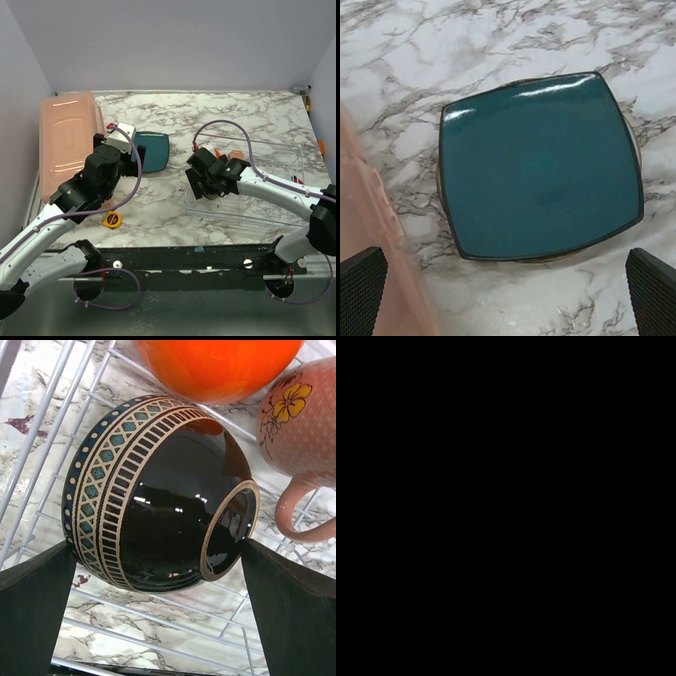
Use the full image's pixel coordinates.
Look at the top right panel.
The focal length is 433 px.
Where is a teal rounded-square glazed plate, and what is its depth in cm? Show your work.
Pixel: (541, 165)
Edge pixels: (440, 201), (635, 136)
Size in pixels = √((635 − 440)² + (201 − 136)²) = 206 px
True size ≈ 19.6 cm
Depth = focal length × true size ÷ size in pixels = 433 × 19.6 ÷ 206 = 41.2 cm
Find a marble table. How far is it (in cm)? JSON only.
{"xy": [609, 0], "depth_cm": 52.7}
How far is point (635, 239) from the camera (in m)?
0.42
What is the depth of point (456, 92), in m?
0.50
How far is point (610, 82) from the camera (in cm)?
48.4
